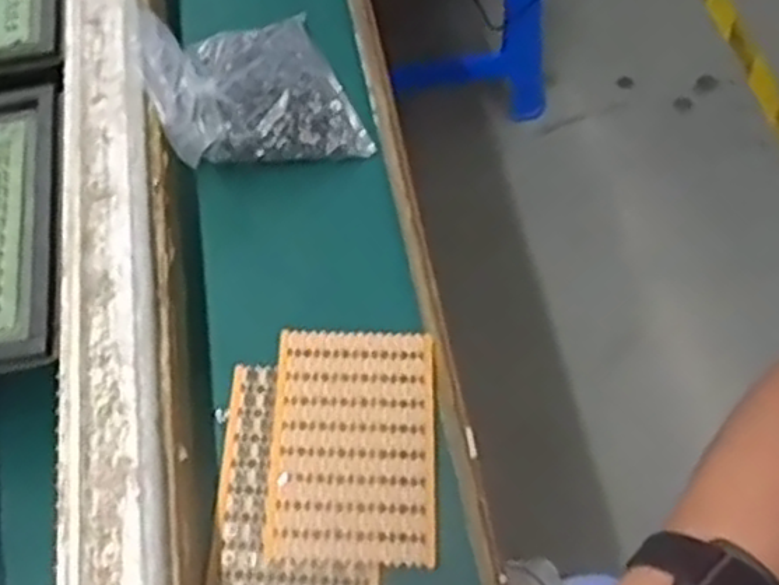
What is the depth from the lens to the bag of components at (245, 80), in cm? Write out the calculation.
Opposite edges: (141, 13), (375, 151)
Actual size parallel to the image plane ≈ 17.9 cm
Size in pixels = √((375 - 141)² + (151 - 13)²) = 272 px
Focal length ≈ 910 px
Distance from the camera = focal length · actual size / size in pixels = 910 · 17.9 / 272 = 59.9 cm
